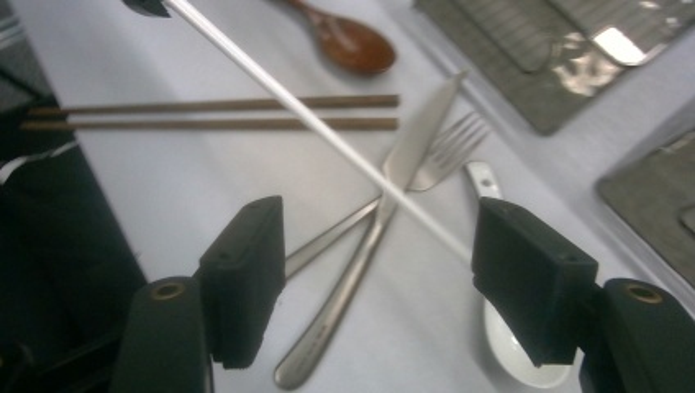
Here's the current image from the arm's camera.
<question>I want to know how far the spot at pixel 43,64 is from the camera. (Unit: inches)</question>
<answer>Looks like 9.9 inches.</answer>
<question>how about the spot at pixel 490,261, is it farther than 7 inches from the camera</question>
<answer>No</answer>
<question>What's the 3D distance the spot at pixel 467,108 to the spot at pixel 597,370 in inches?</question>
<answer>About 8.4 inches, straight-line.</answer>
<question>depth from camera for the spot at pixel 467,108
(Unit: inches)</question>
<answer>Roughly 9.9 inches.</answer>
